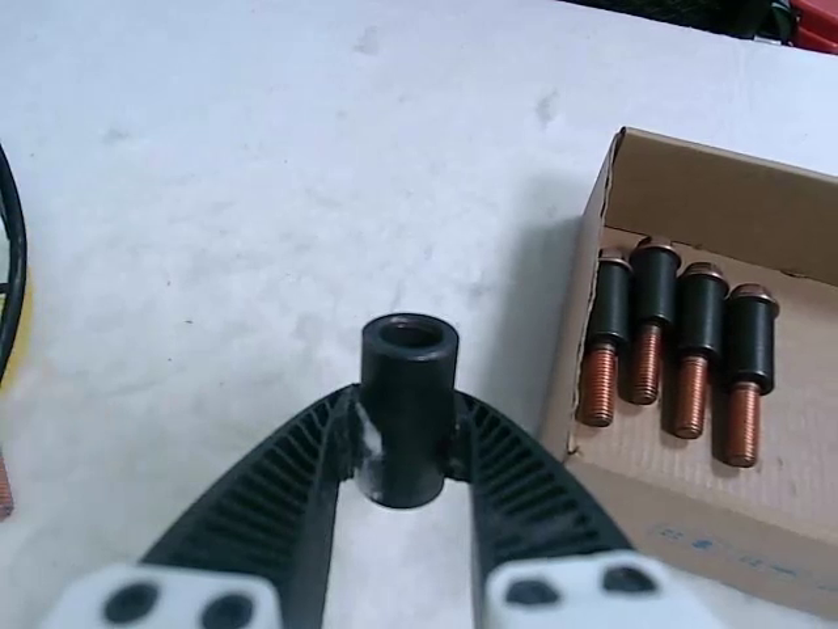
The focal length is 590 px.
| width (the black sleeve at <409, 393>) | 20 mm |
